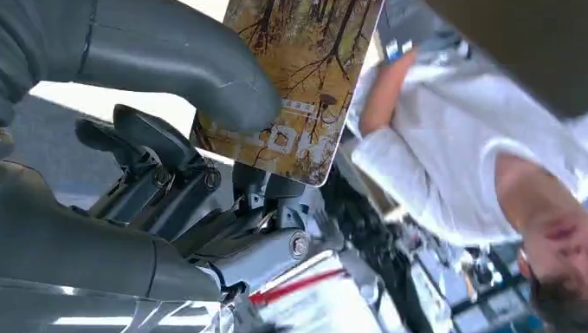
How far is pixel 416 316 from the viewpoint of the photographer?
1740mm

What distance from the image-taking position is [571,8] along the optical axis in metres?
0.23

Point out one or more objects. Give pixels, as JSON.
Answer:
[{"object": "card", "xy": [306, 43]}]

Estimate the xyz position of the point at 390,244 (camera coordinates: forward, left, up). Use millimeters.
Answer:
(1995, -500, -410)

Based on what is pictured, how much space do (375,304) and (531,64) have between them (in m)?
1.68

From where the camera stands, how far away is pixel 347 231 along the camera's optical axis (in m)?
1.97

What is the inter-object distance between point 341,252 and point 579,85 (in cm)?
171.6

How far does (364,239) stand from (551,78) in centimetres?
180.9

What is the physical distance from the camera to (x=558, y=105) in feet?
0.67

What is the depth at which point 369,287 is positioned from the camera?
67.95 inches

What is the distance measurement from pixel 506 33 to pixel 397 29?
0.27m

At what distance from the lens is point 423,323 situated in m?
1.73

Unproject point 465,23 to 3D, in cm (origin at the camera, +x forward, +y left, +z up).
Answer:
(25.5, -11.5, 9.6)

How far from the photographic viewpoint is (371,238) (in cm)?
198.2

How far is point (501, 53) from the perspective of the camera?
0.23 m
